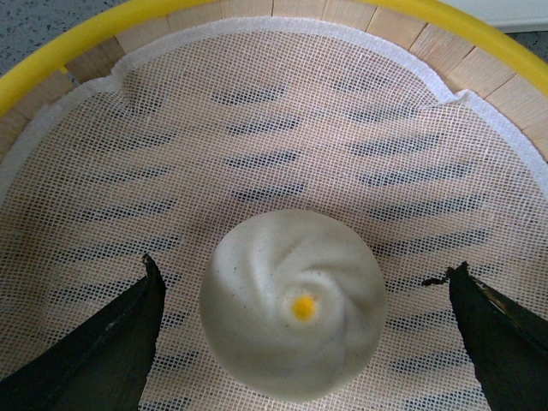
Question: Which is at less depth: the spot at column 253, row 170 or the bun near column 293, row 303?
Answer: The bun near column 293, row 303

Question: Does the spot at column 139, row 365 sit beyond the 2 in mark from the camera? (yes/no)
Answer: Yes

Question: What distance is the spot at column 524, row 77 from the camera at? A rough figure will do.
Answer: 4 in

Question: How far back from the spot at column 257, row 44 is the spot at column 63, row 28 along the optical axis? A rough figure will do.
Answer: 2 in

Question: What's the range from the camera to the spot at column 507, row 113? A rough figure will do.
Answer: 5 in

